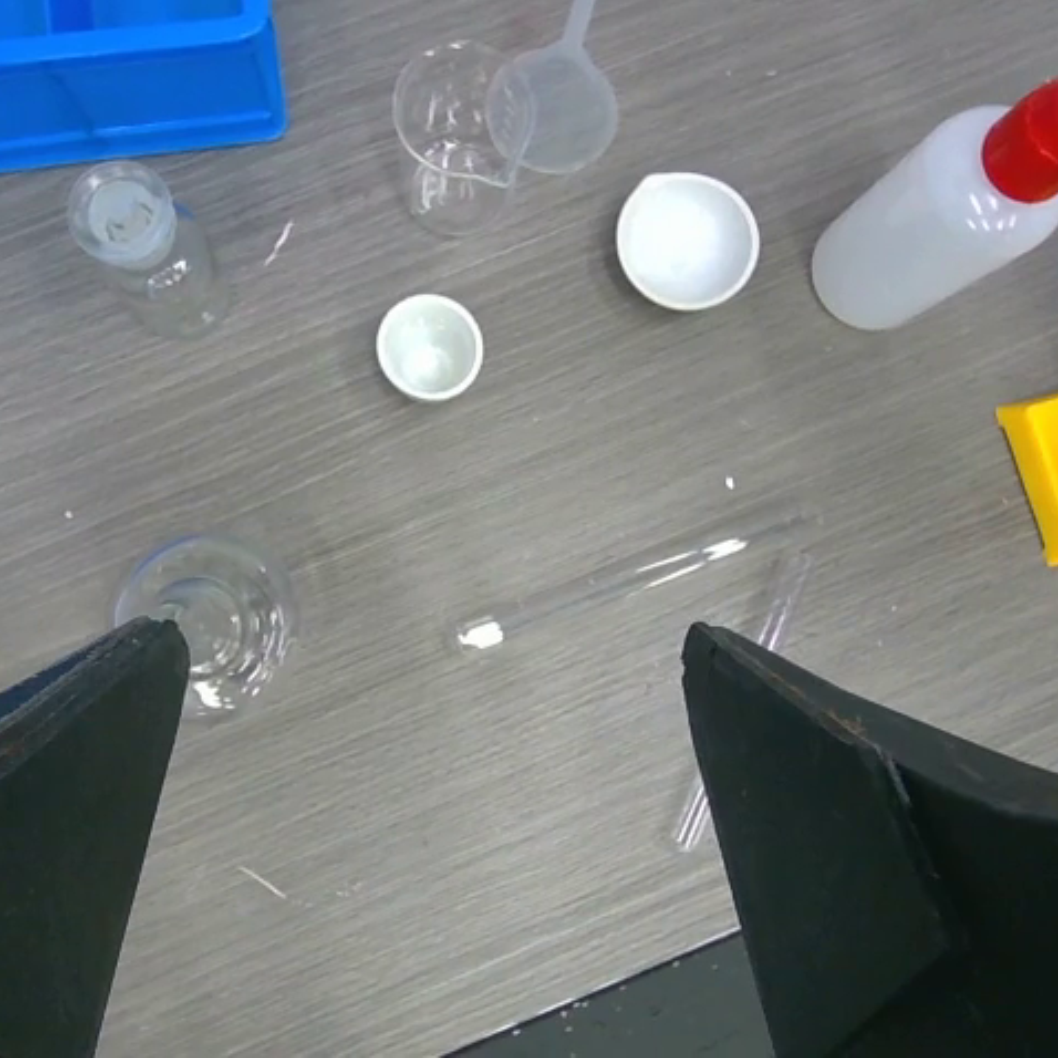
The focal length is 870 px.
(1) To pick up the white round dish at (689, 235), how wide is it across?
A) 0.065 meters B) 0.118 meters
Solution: A
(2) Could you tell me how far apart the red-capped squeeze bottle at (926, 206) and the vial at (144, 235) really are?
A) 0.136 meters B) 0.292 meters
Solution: B
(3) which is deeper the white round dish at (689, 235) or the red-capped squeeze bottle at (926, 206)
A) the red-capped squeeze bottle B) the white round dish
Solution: B
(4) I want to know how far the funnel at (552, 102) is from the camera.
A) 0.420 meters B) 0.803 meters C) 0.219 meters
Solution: A
